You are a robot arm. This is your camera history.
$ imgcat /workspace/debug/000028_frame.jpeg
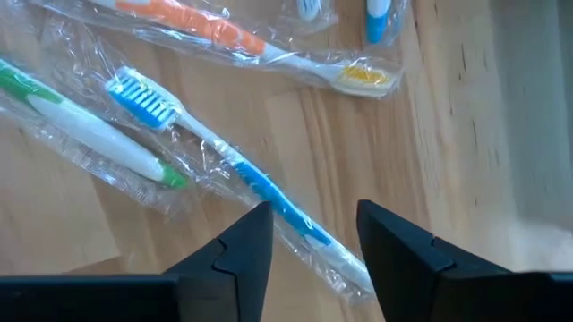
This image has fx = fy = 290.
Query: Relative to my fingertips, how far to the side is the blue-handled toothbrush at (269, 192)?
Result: 21 mm to the left.
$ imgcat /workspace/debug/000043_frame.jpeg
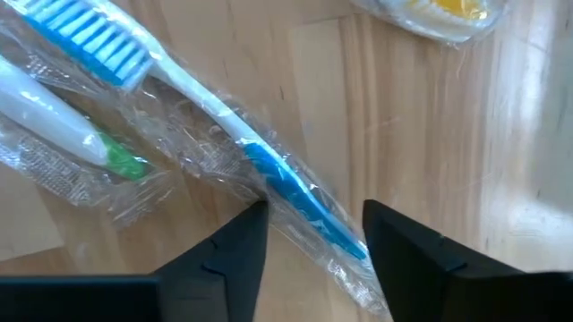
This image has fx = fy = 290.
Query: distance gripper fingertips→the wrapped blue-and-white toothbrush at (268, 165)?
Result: Roughly 30 mm.
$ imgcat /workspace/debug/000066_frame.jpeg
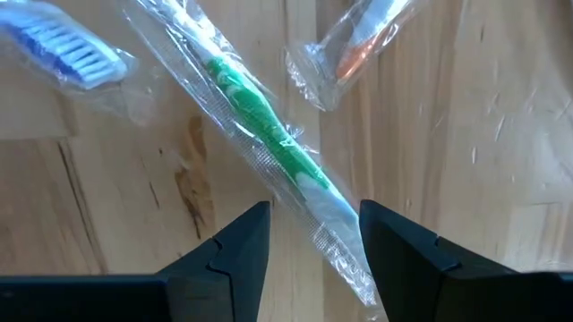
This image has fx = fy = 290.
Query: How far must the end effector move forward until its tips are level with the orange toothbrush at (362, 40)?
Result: Roughly 16 mm.
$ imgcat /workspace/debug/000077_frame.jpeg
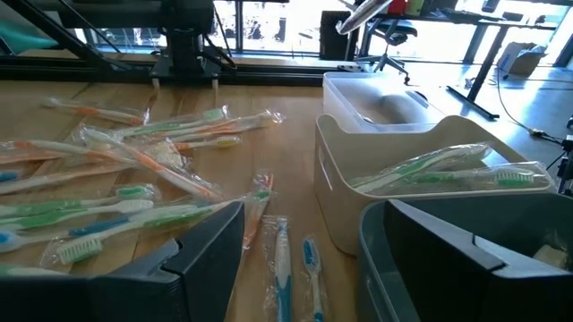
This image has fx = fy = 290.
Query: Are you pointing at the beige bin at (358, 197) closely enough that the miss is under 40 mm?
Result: Nope.
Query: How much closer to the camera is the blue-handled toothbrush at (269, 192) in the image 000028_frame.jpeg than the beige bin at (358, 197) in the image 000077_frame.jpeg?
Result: 79 mm.
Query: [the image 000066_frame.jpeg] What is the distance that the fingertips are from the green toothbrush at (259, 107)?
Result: Roughly 44 mm.
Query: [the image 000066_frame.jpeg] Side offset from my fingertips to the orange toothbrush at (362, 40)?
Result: 15 mm to the right.
